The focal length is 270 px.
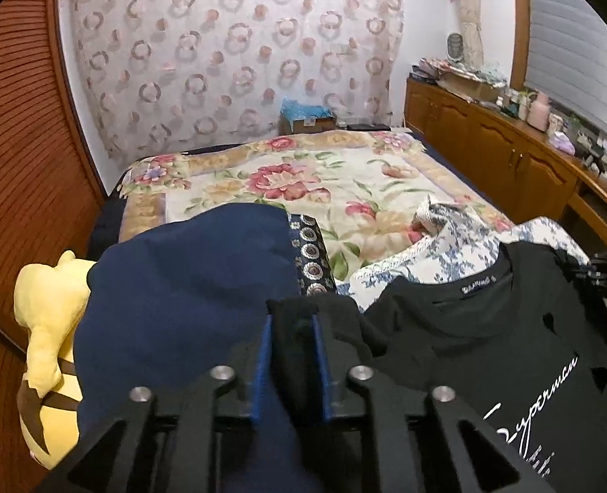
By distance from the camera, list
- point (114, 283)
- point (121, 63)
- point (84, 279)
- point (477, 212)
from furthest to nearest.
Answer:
point (121, 63), point (477, 212), point (84, 279), point (114, 283)

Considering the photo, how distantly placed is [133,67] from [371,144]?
154.1 cm

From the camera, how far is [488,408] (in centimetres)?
16.1

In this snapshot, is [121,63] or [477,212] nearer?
[477,212]

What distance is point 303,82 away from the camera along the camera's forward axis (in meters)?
1.619

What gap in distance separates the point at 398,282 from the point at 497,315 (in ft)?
0.399

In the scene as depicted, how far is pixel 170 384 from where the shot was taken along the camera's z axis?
0.359 feet

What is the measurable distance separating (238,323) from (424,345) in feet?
0.551

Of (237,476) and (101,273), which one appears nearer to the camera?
(237,476)

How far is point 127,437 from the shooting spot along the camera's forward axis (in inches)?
1.64

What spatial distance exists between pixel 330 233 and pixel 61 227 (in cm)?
81.4

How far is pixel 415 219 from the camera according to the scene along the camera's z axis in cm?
73.0

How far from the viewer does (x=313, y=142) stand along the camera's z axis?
1.173 m

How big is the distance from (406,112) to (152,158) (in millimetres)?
1912

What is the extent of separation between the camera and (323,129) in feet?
5.299

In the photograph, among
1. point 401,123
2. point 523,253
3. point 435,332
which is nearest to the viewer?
point 435,332

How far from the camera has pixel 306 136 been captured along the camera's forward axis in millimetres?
1211

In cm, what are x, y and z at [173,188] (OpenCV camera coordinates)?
(-48.5, -21.8, 91.3)

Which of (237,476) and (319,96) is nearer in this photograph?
(237,476)

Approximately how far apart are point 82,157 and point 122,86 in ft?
3.162

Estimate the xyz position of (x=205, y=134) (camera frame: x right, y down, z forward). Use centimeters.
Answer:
(-67.3, -77.8, 167.3)

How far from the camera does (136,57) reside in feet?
3.759

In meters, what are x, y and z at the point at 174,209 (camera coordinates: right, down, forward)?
(-0.419, -0.124, 0.809)
